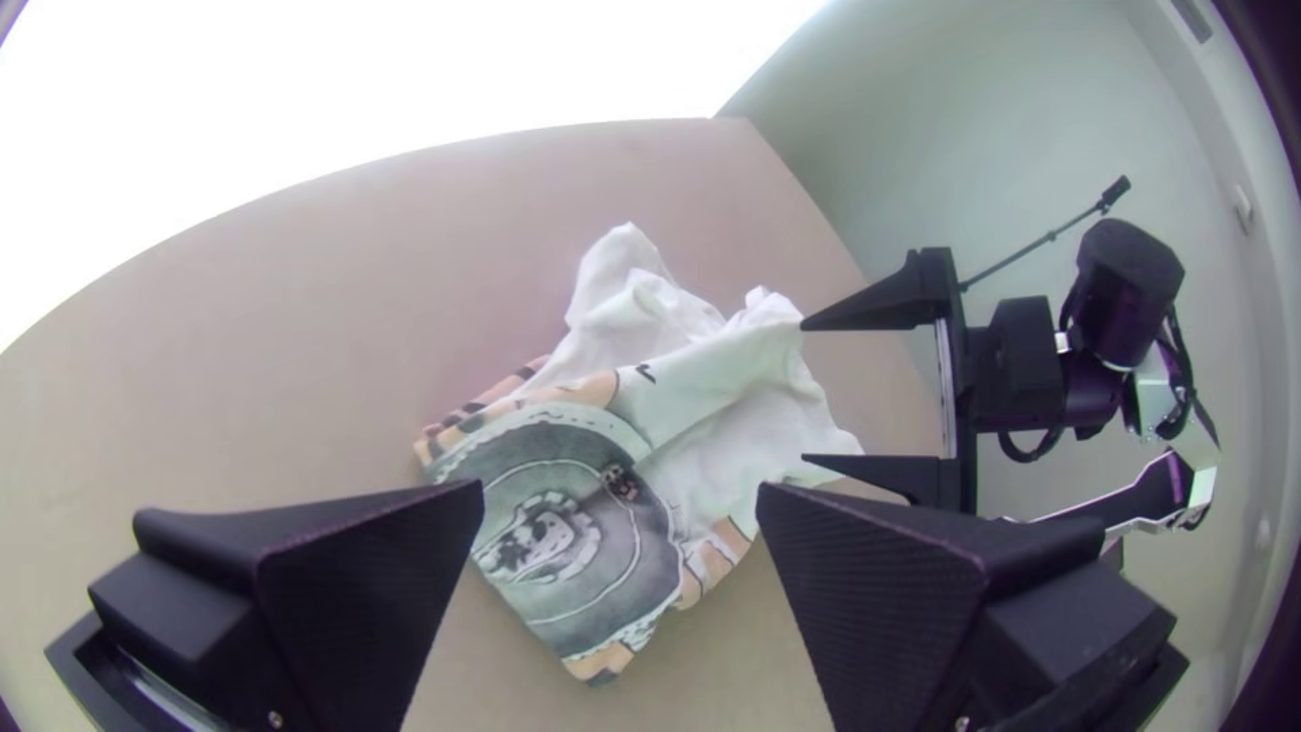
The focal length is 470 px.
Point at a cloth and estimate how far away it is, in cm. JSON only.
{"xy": [621, 446], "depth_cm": 25.9}
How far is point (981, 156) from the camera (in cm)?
108.0
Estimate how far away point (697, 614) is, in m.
0.309
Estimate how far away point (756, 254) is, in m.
0.500
